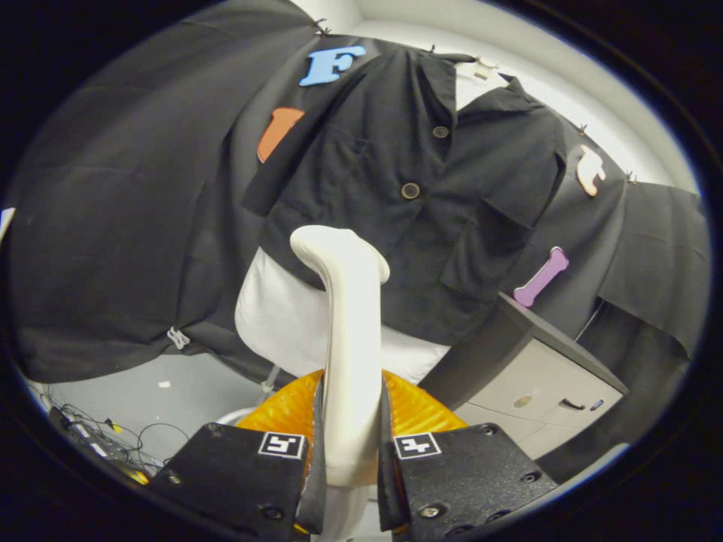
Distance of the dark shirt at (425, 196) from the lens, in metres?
0.304m
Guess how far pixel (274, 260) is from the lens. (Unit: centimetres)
32.2cm
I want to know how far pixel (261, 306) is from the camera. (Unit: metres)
0.334m
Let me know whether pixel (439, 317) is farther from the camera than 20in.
no
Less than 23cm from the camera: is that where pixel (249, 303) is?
no
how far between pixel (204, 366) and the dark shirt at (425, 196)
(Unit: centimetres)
145.9cm
